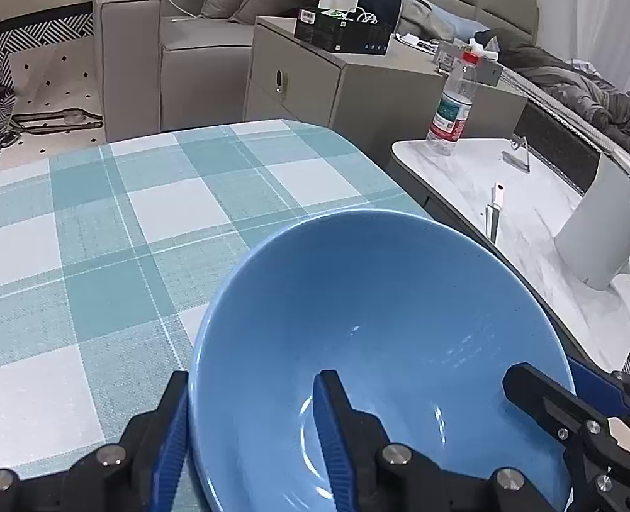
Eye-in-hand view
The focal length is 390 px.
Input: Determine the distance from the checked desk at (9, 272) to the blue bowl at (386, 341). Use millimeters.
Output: 285
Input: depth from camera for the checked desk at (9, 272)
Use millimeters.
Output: 237
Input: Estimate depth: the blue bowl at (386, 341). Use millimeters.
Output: 199
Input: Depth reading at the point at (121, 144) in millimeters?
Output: 391
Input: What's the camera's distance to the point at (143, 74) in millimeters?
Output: 1012
